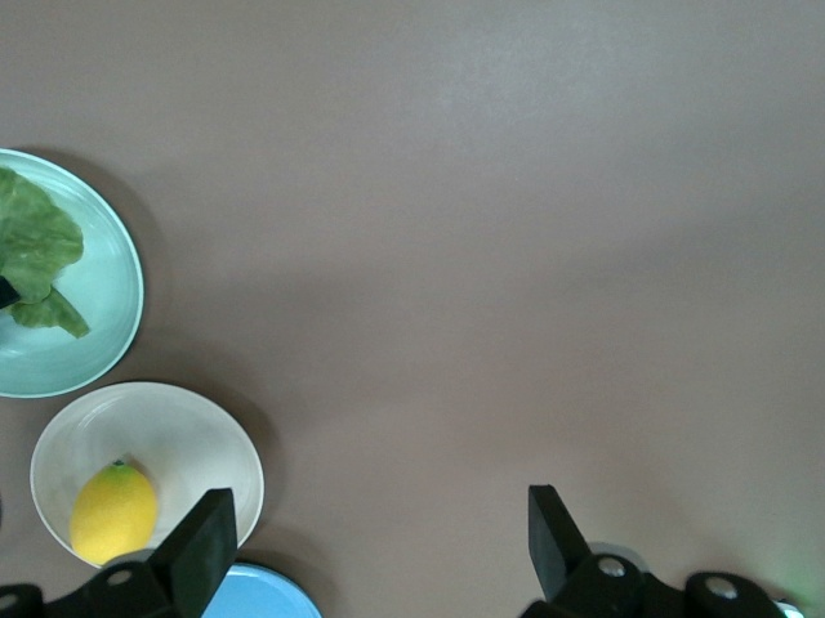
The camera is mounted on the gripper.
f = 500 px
Prompt: Check whether the lemon measures more than 90 mm from side to side.
A: No
B: Yes
Response: A

